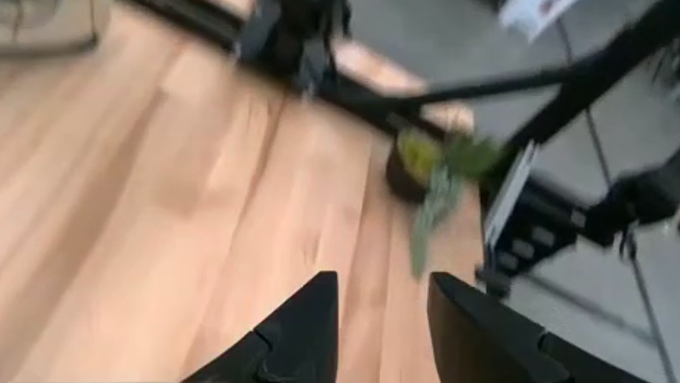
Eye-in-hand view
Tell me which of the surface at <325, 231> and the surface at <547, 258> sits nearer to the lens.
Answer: The surface at <325, 231>.
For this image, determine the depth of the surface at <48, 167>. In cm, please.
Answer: Approximately 44.1 centimeters.
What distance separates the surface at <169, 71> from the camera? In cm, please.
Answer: Approximately 58.4 centimeters.
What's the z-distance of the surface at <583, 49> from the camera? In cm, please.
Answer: Approximately 438.1 centimeters.
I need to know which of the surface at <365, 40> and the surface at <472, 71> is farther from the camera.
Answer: The surface at <472, 71>.
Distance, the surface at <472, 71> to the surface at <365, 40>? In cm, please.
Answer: Approximately 80.5 centimeters.
